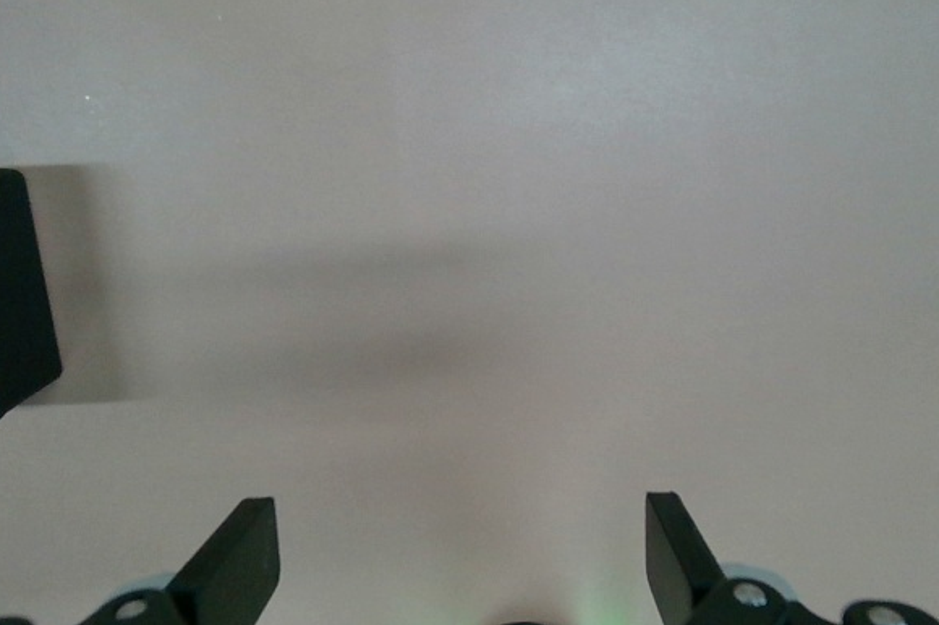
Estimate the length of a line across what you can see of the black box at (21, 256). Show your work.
Physical size ≈ 22.1 cm
Endpoints: (21, 175), (21, 400)
Apparent size = 400 - 175 = 225 px
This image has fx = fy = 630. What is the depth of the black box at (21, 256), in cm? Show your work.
Distance from the camera = focal length × physical size / apparent size = 630 × 22.1 / 225 = 61.9 cm
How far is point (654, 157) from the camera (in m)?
0.618
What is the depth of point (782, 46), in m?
0.593
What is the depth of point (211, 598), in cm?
11.6
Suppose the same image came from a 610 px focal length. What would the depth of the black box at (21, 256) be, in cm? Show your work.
Distance from the camera = focal length × physical size / apparent size = 610 × 22.1 / 225 = 59.9 cm
